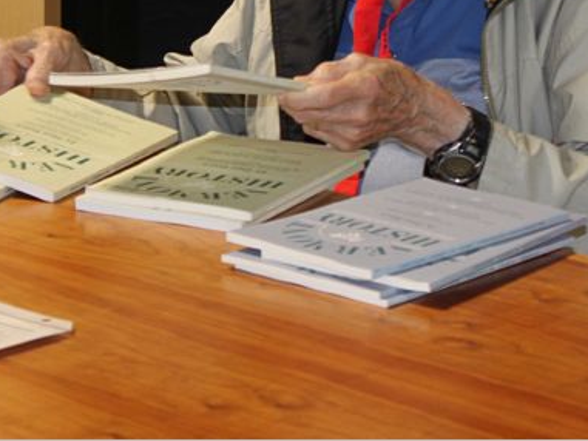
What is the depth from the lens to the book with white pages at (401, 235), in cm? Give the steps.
Edge pixels: (228, 237), (577, 218)
Real size across the line of sight ~ 25.4 cm
Size in pixels = sqrt((577 - 228)**2 + (237 - 218)**2) = 350 px
Focal length ~ 2810 px
Depth = focal length * real size / size in pixels = 2810 * 25.4 / 350 = 203.9 cm
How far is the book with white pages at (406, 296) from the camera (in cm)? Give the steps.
Edge pixels: (222, 261), (569, 245)
Real size across the line of sight ~ 24.5 cm
Size in pixels = sqrt((569 - 222)**2 + (261 - 245)**2) = 347 px
Depth = focal length * real size / size in pixels = 2810 * 24.5 / 347 = 198.4 cm
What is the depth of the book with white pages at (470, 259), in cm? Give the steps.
Edge pixels: (390, 287), (584, 226)
Real size across the line of sight ~ 14.4 cm
Size in pixels = sqrt((584 - 390)**2 + (287 - 226)**2) = 203 px
Depth = focal length * real size / size in pixels = 2810 * 14.4 / 203 = 199.3 cm
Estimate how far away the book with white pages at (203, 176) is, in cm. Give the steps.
Edge pixels: (76, 207), (366, 153)
Real size across the line of sight ~ 22.9 cm
Size in pixels = sqrt((366 - 76)**2 + (207 - 153)**2) = 295 px
Depth = focal length * real size / size in pixels = 2810 * 22.9 / 295 = 218.1 cm
